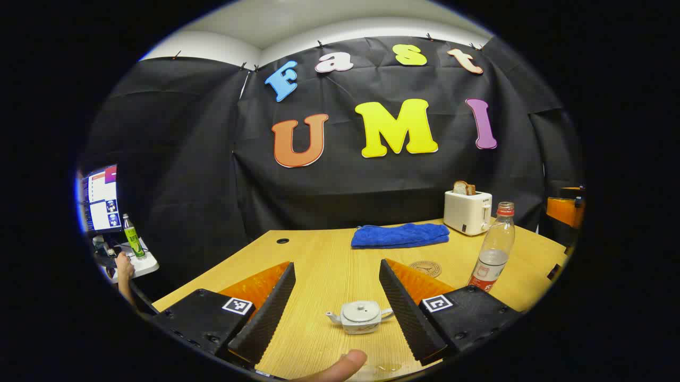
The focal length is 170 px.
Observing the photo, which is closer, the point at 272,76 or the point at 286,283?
the point at 286,283

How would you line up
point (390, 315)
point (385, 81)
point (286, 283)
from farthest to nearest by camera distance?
1. point (385, 81)
2. point (390, 315)
3. point (286, 283)

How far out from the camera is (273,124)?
796mm

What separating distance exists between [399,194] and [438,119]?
441 millimetres

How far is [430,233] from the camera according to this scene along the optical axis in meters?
0.508

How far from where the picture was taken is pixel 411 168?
0.658 m

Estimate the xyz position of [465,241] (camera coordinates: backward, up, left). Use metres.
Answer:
(-0.428, -0.183, -0.422)

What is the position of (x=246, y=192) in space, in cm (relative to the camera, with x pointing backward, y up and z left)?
(-80.7, 0.7, 48.9)

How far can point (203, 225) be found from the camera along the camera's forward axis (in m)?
0.609

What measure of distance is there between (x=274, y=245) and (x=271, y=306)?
0.567 meters

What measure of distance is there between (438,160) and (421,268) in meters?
0.514

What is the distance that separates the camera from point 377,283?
1.078 ft

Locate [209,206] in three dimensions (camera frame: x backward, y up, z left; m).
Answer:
(-0.649, -0.073, 0.625)

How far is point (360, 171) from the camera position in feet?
2.319

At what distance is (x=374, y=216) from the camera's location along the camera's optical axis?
721 mm

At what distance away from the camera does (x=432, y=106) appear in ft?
1.966

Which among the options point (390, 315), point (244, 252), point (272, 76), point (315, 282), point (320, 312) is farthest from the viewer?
point (272, 76)

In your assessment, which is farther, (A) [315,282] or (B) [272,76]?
(B) [272,76]

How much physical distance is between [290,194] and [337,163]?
0.880ft

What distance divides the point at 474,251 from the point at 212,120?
51.14 inches

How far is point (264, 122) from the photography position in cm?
80.0

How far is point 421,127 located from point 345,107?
366 millimetres
